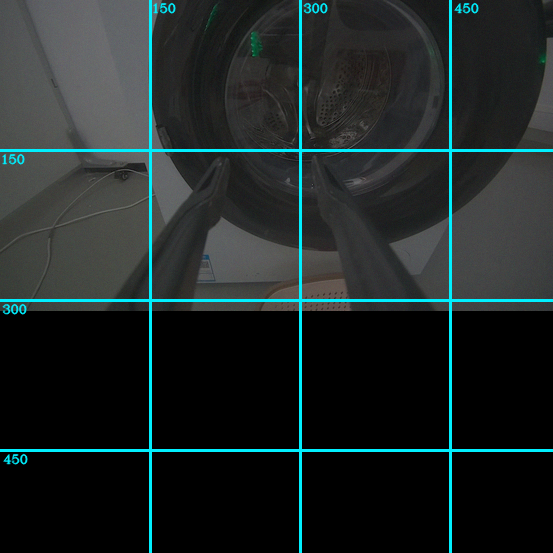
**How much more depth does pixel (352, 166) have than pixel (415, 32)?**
Roughly 12.5 cm

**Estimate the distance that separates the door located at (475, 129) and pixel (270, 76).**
Roughly 31.3 cm

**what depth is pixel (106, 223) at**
Roughly 77.4 cm

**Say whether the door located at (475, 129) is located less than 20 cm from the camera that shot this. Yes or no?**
No

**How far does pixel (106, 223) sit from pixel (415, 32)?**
Roughly 105.1 cm

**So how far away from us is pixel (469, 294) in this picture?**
Roughly 51.0 cm

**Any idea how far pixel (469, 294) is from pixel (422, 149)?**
Roughly 49.5 cm

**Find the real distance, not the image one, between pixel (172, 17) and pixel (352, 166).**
Roughly 36.7 cm

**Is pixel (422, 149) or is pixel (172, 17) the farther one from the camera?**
Pixel (422, 149)

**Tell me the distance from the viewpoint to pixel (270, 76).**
Roughly 34.5 cm

